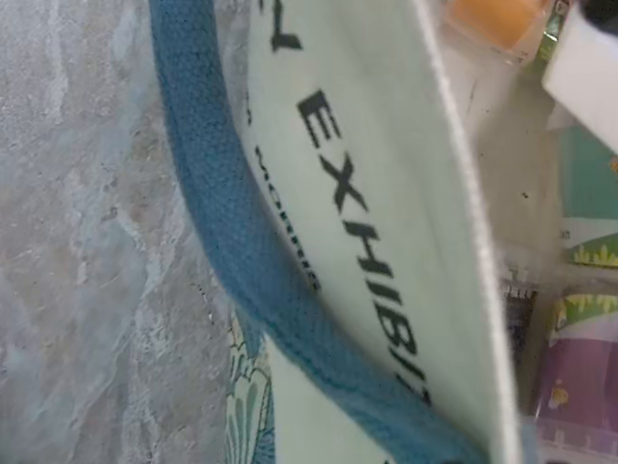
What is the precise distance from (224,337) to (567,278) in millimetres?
167

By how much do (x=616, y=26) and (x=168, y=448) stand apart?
0.292m

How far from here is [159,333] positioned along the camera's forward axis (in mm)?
343

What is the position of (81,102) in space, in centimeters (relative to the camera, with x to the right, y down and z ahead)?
(-11.9, -7.0, 38.7)

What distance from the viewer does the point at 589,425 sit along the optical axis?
215 mm

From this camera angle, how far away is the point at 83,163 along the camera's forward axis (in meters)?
0.379

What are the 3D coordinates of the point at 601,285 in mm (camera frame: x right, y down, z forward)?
(117, 22, 234)

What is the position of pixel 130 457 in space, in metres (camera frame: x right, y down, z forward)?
(-0.074, 0.094, 0.338)

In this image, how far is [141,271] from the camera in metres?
0.353

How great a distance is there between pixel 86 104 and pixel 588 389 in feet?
0.992

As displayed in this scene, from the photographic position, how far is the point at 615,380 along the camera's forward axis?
0.214m

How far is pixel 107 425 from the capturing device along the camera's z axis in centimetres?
34.5

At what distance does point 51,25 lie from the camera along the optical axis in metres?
0.406

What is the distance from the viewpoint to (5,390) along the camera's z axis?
0.370 meters

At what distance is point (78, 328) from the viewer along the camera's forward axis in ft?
1.182
